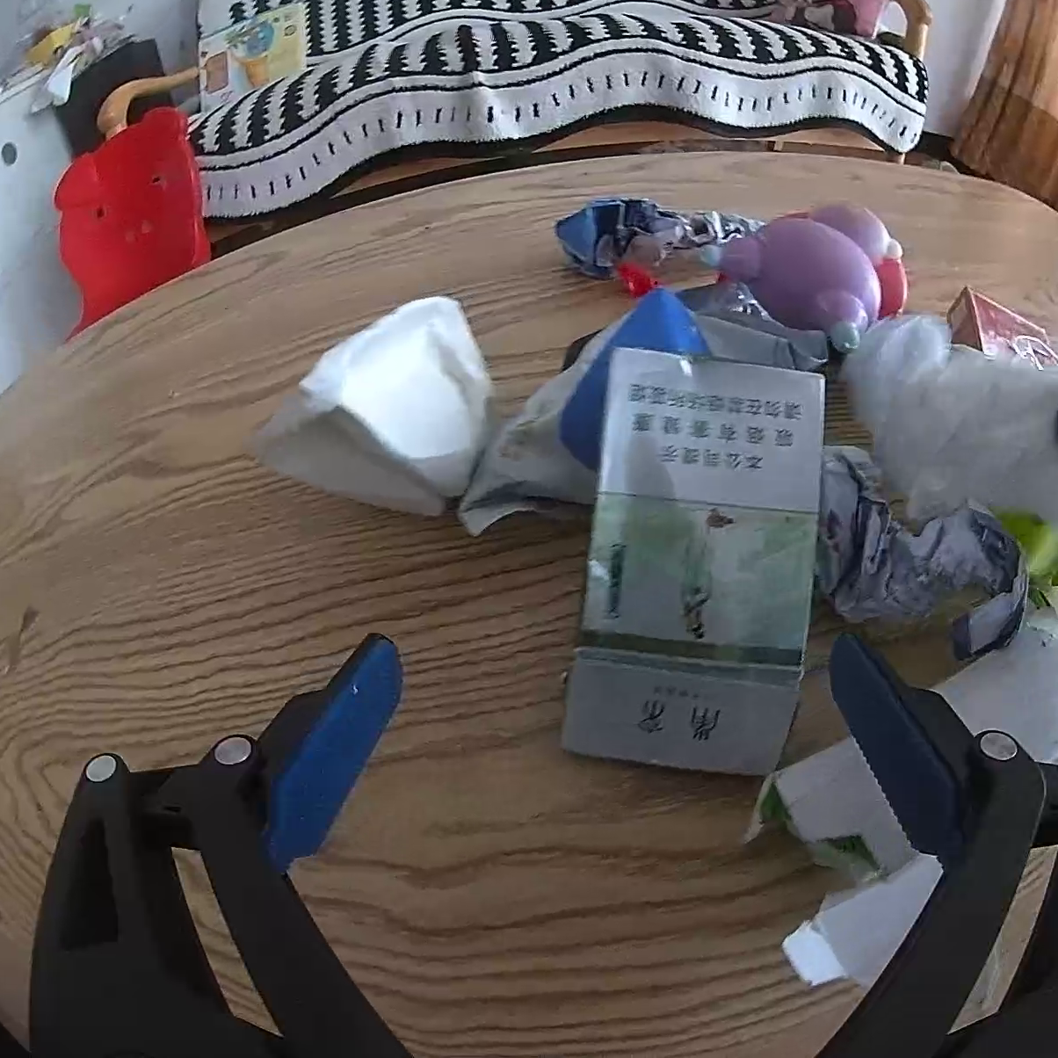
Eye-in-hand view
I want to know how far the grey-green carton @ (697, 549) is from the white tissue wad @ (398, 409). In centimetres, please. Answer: 8 centimeters
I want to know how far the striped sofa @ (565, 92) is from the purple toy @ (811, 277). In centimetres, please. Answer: 80 centimeters
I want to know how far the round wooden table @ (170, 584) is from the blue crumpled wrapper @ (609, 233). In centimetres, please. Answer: 25 centimeters
